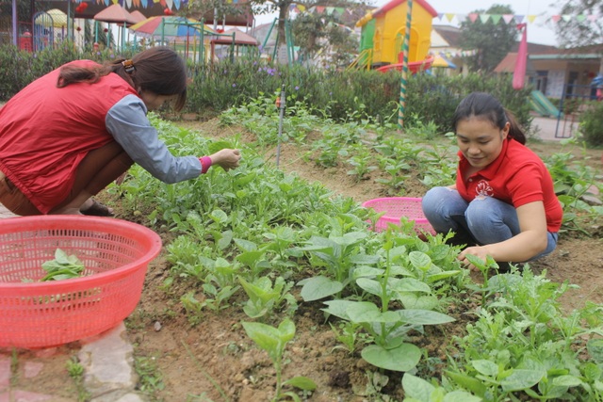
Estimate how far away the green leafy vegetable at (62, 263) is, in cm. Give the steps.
Edges: (41, 265), (84, 265)
Actual span ≈ 14.6 cm
Span in pixels = 84 - 41 = 43 px
Focal length ≈ 550 px
Distance from the camera = focal length * actual span / span in pixels = 550 * 14.6 / 43 = 186.7 cm
